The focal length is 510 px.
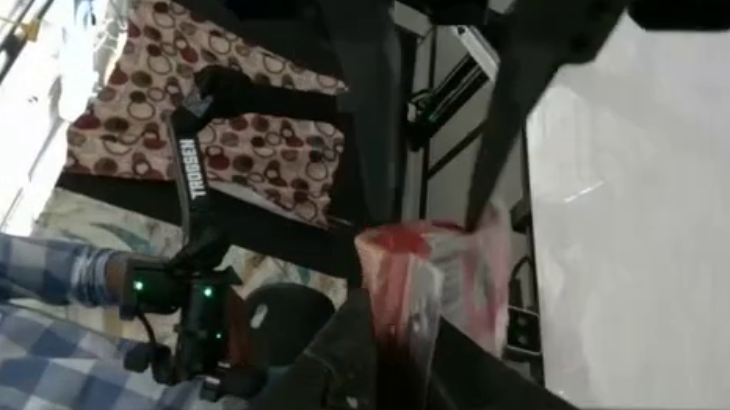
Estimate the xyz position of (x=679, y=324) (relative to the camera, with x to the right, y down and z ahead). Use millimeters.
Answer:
(235, 91, 398)

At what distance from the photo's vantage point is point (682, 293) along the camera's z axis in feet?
1.326

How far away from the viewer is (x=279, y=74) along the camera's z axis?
2765mm

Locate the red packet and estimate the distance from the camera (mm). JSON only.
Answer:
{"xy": [422, 305], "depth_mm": 82}

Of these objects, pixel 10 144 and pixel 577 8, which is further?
pixel 10 144

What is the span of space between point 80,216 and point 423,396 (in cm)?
223.0

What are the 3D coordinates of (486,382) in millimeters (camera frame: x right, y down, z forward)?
(15, 23, 65)

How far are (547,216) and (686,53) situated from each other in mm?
195

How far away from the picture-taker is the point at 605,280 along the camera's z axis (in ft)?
1.547

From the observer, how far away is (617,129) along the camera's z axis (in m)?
0.522

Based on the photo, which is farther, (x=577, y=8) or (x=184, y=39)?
(x=184, y=39)

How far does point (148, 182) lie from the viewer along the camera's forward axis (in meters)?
2.067

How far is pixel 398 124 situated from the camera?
0.542ft

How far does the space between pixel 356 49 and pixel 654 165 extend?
40.1 centimetres

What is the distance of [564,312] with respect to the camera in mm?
501

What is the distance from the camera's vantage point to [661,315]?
411 millimetres

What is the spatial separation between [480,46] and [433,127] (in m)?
0.229

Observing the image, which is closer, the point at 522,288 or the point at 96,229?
the point at 522,288
